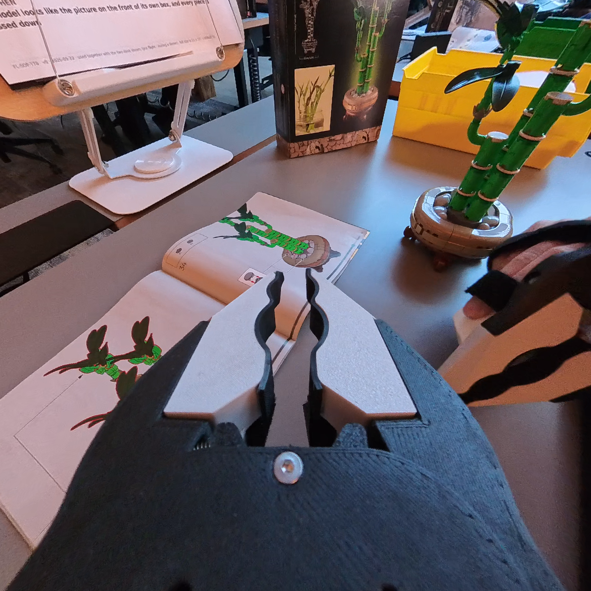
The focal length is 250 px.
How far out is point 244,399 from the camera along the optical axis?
2.68 inches

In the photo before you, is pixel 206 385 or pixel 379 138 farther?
pixel 379 138

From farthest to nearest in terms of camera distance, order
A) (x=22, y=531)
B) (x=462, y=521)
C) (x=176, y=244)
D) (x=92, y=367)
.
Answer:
1. (x=176, y=244)
2. (x=92, y=367)
3. (x=22, y=531)
4. (x=462, y=521)

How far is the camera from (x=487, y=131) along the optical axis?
0.42m

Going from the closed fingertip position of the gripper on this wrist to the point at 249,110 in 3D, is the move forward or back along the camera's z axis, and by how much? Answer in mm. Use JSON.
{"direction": "forward", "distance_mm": 431}

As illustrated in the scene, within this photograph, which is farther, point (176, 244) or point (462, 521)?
point (176, 244)

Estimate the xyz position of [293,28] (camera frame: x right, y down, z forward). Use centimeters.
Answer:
(-0.3, -34.3, 31.8)

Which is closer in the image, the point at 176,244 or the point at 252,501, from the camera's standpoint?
the point at 252,501

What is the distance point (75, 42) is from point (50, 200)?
22.4cm

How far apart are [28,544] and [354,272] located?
0.32 metres

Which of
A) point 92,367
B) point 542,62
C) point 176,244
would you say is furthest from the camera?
point 542,62

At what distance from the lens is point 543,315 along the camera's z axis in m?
0.14

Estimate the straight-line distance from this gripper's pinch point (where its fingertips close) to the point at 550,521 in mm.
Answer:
224

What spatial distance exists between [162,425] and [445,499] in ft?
0.21

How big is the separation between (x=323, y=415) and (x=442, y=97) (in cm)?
55.8

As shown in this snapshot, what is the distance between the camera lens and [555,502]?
16.1cm

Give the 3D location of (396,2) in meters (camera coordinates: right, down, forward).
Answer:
(0.139, -0.404, 0.342)

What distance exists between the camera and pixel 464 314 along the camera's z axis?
7.55 inches

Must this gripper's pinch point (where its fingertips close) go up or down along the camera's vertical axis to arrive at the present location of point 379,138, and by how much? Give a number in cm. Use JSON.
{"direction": "up", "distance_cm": 29.8}

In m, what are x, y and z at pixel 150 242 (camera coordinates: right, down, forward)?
(-0.181, -0.066, 0.309)

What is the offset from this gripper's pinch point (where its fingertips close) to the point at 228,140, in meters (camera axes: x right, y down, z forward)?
(-0.130, -0.288, 0.332)

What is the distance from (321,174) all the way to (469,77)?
25.6cm

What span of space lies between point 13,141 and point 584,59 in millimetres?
2827

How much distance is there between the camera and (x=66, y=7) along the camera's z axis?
0.737ft

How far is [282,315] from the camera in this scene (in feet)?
0.75

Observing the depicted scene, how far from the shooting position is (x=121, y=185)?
380 millimetres

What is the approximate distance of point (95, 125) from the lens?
2212 mm
